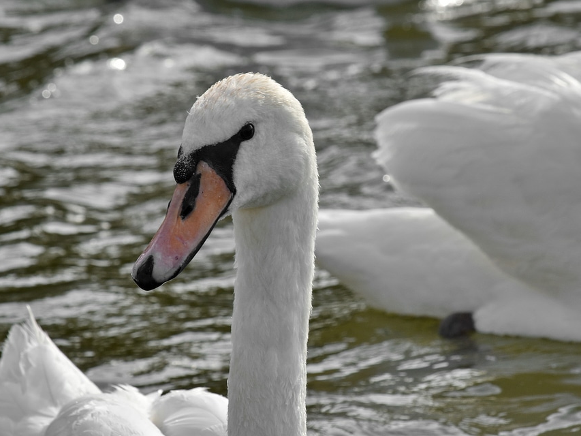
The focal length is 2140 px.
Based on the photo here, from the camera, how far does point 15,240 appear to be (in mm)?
13364

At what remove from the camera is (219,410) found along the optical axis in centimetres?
754

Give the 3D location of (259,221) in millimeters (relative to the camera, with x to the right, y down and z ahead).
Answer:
(-92, 11, 6398)

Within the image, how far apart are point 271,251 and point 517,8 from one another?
55.0 feet

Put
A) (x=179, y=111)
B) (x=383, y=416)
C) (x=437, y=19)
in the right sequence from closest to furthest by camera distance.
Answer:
1. (x=383, y=416)
2. (x=179, y=111)
3. (x=437, y=19)

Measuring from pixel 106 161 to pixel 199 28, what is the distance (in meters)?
6.82

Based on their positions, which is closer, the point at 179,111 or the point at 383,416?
the point at 383,416

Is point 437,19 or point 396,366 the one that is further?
point 437,19

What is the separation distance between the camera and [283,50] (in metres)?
21.1

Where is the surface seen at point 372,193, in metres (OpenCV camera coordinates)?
(0.56, -0.17, 14.63)

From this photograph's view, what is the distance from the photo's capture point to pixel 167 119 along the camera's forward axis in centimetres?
1776

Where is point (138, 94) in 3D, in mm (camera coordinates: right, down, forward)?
(-1348, -1097, 18951)

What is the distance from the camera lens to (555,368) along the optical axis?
33.0 ft

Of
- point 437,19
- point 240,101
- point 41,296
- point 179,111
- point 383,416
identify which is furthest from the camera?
point 437,19

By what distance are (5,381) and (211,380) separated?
1.80 m

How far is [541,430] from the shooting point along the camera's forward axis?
8.85m

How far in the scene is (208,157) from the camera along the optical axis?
19.4 ft

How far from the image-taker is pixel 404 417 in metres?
9.15

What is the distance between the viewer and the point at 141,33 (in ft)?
72.4

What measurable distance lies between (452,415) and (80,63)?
11746 mm

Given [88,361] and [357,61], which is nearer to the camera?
[88,361]

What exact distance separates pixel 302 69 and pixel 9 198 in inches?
225

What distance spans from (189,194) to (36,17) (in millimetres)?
17885
